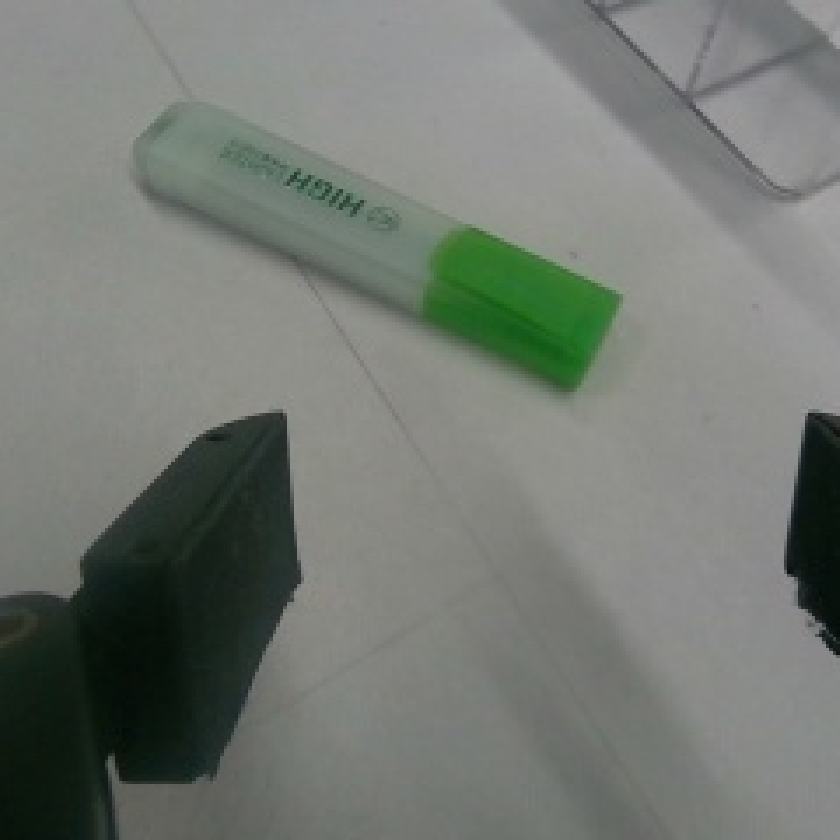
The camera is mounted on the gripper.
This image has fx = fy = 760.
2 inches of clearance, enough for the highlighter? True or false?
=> True.
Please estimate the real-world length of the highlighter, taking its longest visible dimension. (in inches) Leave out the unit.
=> 4.6
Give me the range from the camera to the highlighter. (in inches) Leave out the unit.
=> 6.8
